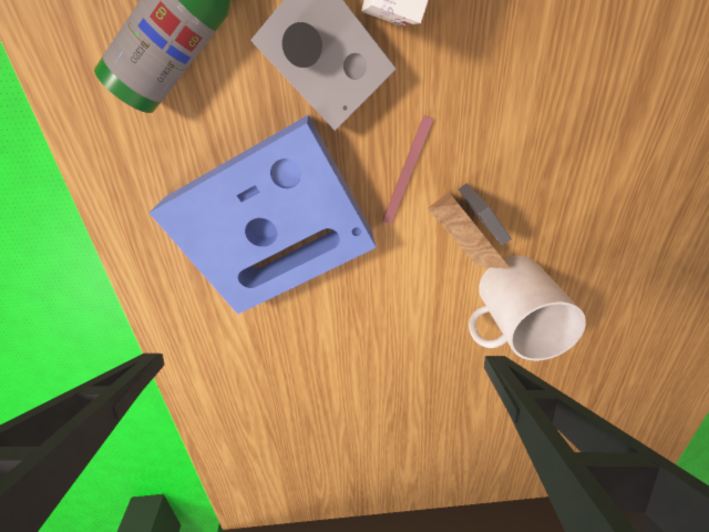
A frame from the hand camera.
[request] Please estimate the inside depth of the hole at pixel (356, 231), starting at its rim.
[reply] approximately 0.6 cm
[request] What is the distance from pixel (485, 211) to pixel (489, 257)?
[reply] approximately 10.8 cm
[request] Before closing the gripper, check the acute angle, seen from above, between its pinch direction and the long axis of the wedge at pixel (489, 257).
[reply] approximately 48°
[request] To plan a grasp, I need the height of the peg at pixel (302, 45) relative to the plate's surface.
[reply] approximately 2.4 cm
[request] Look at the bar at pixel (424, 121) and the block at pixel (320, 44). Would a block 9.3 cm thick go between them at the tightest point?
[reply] no
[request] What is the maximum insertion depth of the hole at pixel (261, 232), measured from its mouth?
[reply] approximately 2.2 cm
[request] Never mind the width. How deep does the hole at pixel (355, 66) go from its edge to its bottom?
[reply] approximately 0.7 cm
